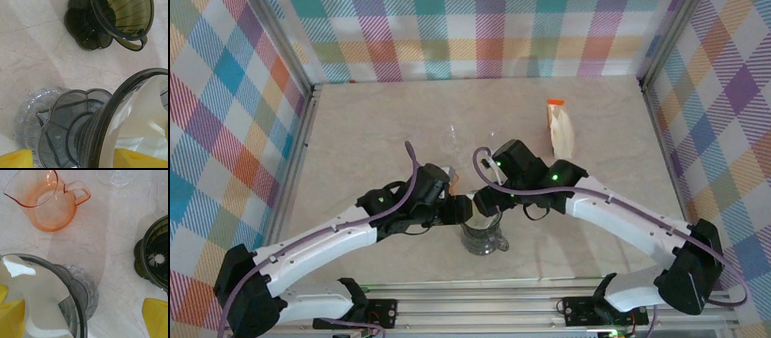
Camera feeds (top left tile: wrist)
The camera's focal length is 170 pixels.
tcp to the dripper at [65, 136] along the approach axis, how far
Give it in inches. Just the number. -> 1.7
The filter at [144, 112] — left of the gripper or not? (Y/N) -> N.
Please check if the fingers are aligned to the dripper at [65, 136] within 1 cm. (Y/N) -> N.
